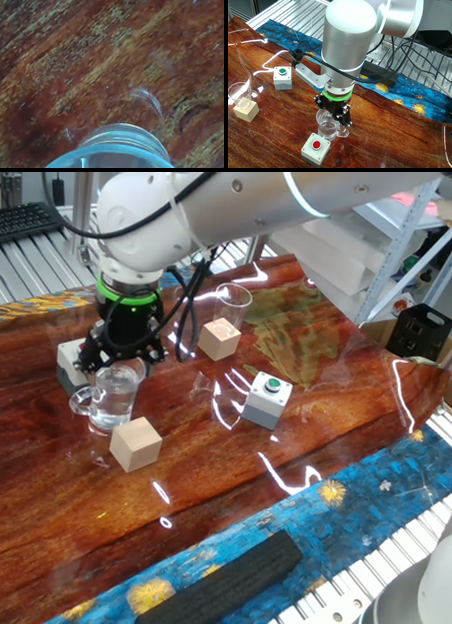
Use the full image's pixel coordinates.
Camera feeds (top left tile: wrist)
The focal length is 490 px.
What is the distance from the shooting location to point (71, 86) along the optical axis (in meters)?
0.436

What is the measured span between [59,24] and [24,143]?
0.111m

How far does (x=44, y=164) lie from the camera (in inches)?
17.46

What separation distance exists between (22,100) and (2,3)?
87mm

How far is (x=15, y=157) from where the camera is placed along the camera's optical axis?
44.4cm

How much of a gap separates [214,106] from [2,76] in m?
0.188

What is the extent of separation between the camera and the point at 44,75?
43.6cm

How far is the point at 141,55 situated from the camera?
1.409 ft

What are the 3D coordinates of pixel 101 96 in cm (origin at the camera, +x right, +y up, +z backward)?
(-1.0, -1.1, -43.5)

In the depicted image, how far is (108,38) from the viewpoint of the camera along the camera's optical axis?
0.430m

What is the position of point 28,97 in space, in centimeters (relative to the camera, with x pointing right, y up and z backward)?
(-7.5, -1.2, -43.9)

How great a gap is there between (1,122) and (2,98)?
0.071 ft

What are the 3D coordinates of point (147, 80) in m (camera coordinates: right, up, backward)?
(0.031, 0.003, -0.431)

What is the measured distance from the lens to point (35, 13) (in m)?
0.432

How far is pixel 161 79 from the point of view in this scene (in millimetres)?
431

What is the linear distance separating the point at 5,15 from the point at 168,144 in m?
0.183

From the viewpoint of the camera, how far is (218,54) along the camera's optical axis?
1.397 feet
